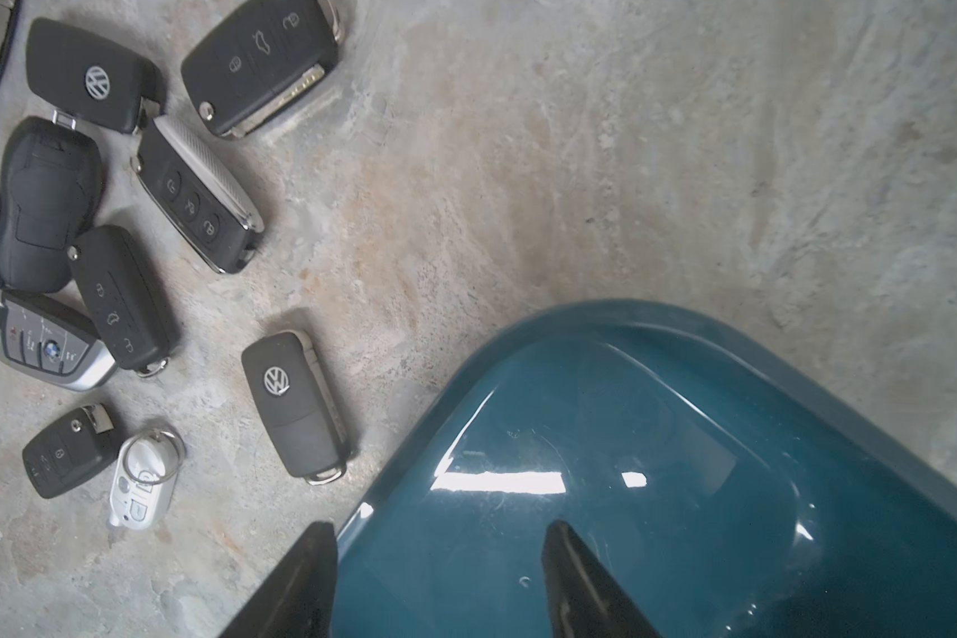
Question: please estimate depth for the car key near (49, 204)
(Unit: mm)
Answer: 178

Question: Can you estimate how long the car key near (49, 204) is? (Unit: mm)
Answer: 79

